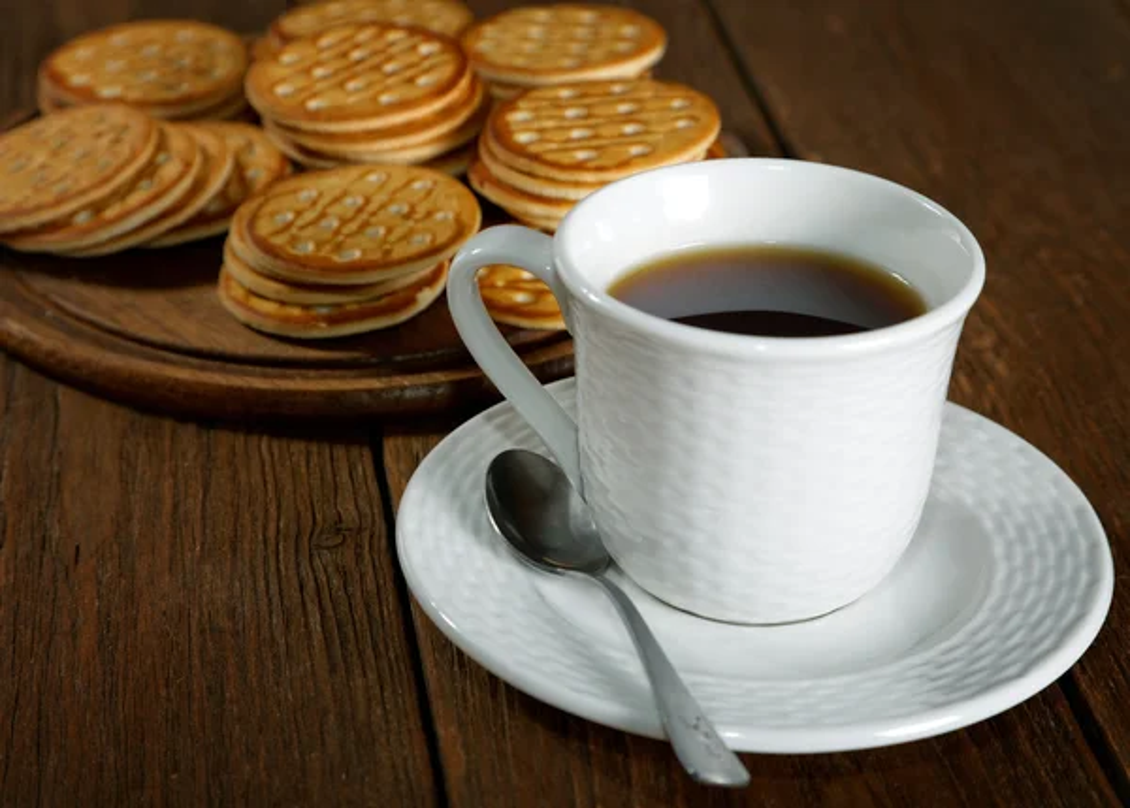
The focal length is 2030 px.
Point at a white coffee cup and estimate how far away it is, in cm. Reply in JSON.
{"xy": [739, 407], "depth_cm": 37.9}
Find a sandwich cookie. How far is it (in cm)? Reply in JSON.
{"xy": [355, 225], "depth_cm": 53.4}
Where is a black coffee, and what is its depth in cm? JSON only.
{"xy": [771, 290], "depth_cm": 43.1}
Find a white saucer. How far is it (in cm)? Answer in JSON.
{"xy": [810, 675], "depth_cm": 39.2}
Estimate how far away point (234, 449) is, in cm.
49.2
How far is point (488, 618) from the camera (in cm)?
39.7
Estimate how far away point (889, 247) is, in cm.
42.5
